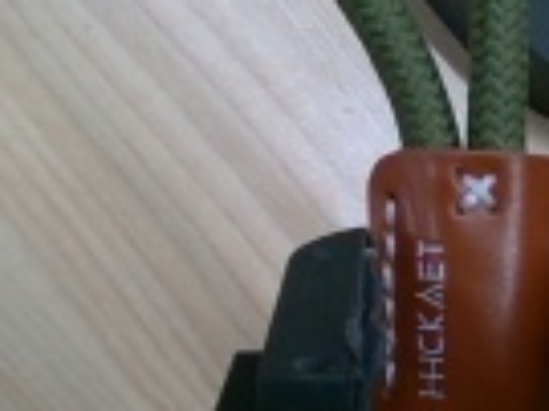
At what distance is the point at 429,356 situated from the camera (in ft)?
0.311

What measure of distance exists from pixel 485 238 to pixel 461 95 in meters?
0.158

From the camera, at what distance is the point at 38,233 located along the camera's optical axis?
0.244 metres

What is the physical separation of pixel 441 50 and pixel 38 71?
0.364 ft

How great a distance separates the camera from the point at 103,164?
9.72 inches

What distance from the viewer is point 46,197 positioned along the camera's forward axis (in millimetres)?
246

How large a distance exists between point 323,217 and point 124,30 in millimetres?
76

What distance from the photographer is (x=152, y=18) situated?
0.255 m

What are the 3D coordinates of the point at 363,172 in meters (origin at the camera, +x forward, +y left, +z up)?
(0.242, -0.025, 0.009)

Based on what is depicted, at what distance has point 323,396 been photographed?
0.247 ft

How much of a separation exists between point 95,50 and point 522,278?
0.604 ft

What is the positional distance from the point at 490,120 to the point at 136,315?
0.154m

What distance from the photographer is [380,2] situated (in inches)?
4.12

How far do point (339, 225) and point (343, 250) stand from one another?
13.9 cm

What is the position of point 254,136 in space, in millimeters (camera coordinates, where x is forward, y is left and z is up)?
(246, 5, 19)

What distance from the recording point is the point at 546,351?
9.4 cm

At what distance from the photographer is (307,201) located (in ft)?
0.792

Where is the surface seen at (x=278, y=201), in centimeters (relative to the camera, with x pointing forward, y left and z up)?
(24.2, -0.2, 0.1)
